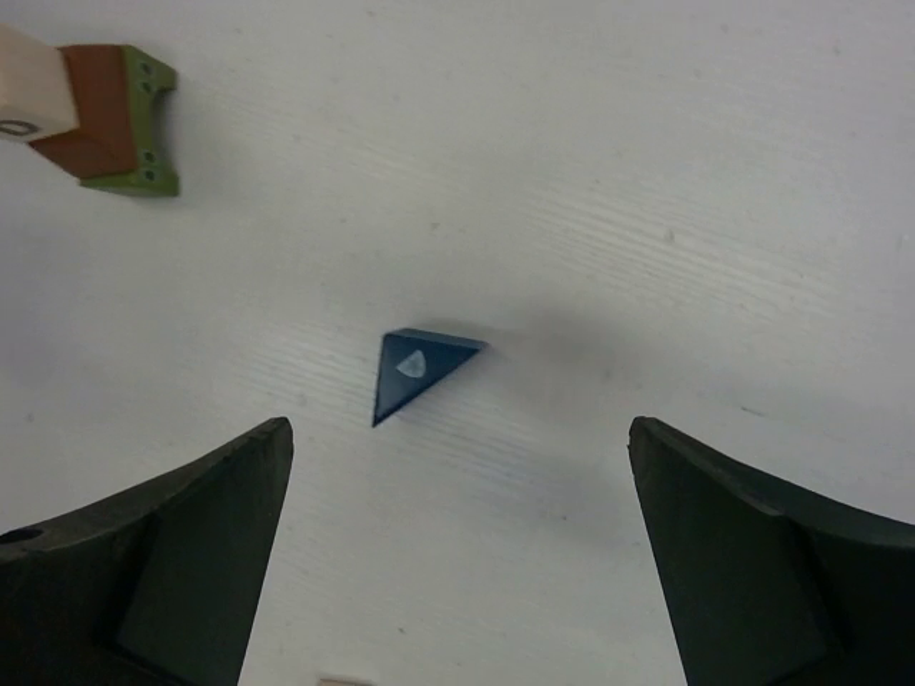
Teleop check — nudging the hand 0.06 m forward, would it still be short of the plain tan wooden cube at [36, 100]? Write 1 for yes and 0 for no. 1
How far must I translate sideways so my jaws align with the plain tan wooden cube at [36, 100]? Reply in plain English. Around 0.157 m left.
